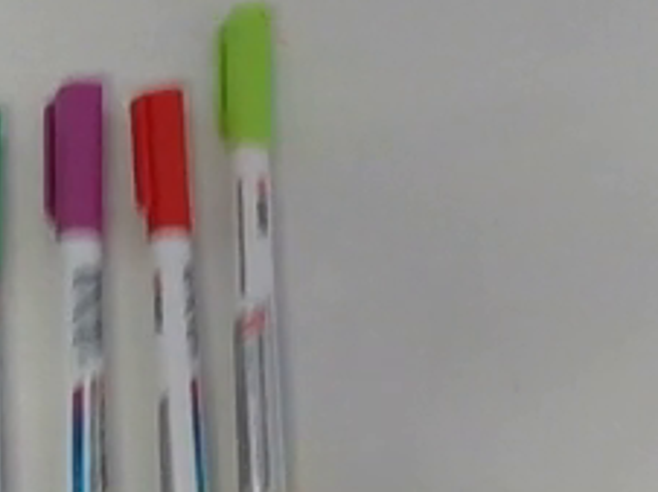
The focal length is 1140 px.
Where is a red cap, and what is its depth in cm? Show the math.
Location: (161, 158)
Edges: (157, 91), (165, 228)
Apparent span = sqrt((165 - 157)**2 + (228 - 91)**2) = 137 px
True span ~ 3.6 cm
Distance from the camera = focal length * true span / apparent span = 1140 * 3.6 / 137 = 30.0 cm
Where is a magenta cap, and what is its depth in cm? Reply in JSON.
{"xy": [77, 114], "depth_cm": 27.9}
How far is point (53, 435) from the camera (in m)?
0.262
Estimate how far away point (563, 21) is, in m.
0.334
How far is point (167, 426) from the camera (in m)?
0.269
